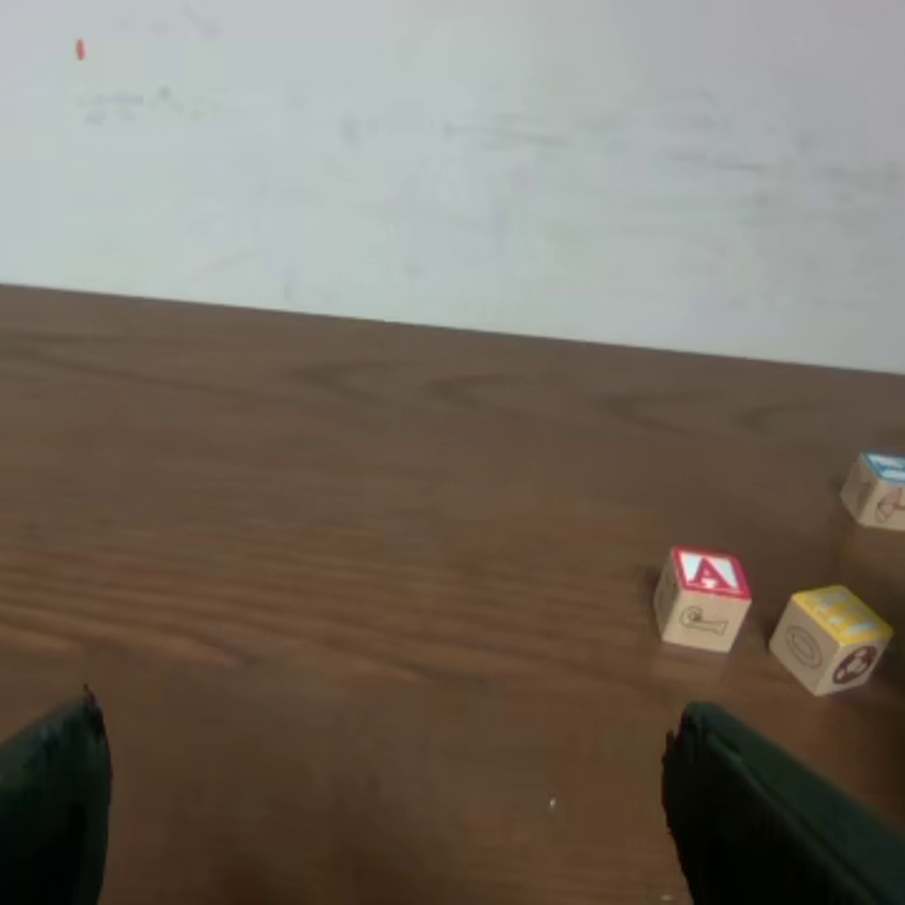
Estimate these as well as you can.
- Viewed upside down, would the whitish block at column 828, row 642 look lower in the photo than the white snail block at column 883, row 488?
- No
- Treating the image as a 2D array with row 0 at the bottom, is the whitish block at column 828, row 642 in a higher-numbered row than the white snail block at column 883, row 488?
- No
